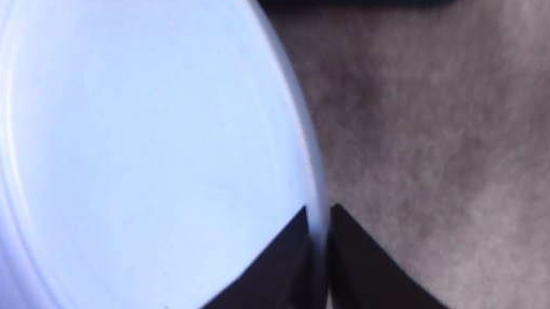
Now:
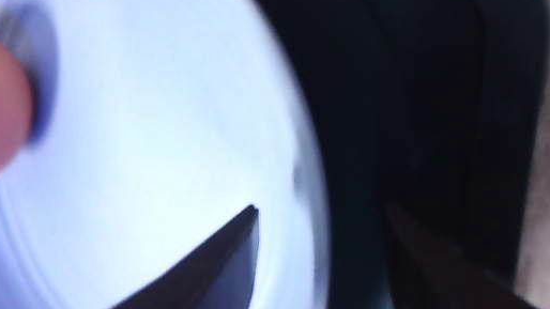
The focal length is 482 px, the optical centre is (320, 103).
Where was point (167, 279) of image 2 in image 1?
on the gripper
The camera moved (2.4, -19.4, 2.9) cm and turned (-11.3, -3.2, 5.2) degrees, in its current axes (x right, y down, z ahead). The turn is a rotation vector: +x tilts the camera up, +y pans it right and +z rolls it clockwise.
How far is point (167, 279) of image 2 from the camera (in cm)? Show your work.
Same point in image 1: it moves with the camera, so can't triangulate
Depth by eye ≈ 8.4 cm
